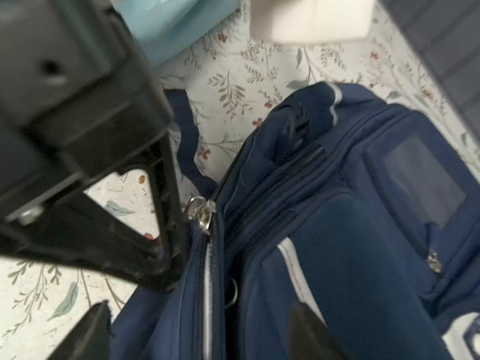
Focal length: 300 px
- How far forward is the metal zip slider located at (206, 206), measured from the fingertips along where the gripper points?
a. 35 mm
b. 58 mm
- a
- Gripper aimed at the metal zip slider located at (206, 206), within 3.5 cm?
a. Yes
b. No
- a
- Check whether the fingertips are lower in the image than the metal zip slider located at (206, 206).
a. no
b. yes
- b
